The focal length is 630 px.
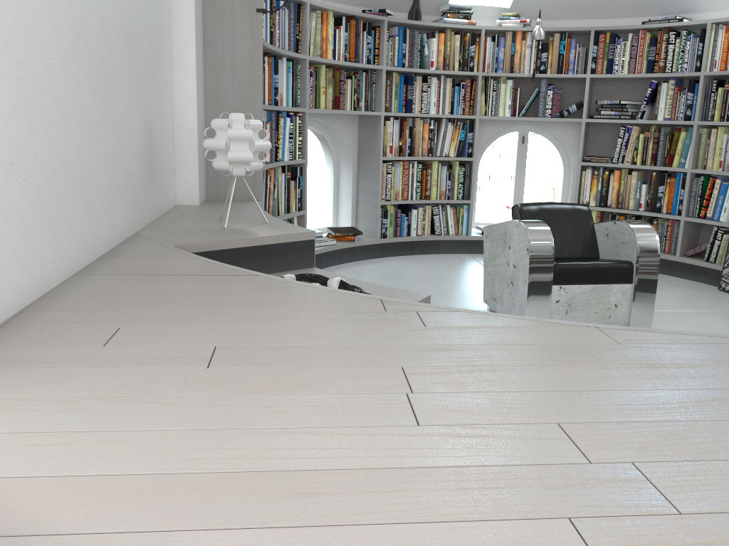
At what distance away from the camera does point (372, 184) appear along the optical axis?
5591 millimetres

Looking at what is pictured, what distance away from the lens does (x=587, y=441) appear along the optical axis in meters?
1.03

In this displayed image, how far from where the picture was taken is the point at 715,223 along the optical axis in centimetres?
498

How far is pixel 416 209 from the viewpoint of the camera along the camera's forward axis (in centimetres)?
582

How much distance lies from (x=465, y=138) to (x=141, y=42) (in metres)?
3.60

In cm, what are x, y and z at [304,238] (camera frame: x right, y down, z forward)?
(-28, -7, 289)

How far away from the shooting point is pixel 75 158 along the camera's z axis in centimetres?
201

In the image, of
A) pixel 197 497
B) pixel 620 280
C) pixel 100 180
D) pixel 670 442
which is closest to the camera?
pixel 197 497

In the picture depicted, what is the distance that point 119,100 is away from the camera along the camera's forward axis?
8.12 feet

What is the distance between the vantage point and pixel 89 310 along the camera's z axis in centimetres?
164

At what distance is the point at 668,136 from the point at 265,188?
3402mm

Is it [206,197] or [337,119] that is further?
[337,119]

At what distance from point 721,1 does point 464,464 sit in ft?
17.8

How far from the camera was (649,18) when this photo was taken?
18.0ft

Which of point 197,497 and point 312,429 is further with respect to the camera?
point 312,429

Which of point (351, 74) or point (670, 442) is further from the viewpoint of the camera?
point (351, 74)

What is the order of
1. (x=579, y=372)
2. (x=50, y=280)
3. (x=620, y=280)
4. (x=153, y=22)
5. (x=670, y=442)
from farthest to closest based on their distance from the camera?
(x=620, y=280)
(x=153, y=22)
(x=50, y=280)
(x=579, y=372)
(x=670, y=442)

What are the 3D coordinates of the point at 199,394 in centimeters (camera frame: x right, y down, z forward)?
(-30, 26, 116)

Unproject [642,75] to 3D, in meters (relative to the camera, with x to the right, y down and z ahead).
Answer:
(2.33, -1.49, 5.28)

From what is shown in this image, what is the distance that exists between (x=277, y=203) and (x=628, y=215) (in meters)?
3.19

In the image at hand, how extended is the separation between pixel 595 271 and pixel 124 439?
10.4 feet

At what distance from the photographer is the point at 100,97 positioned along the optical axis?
88.2 inches

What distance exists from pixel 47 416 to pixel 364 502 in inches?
22.7
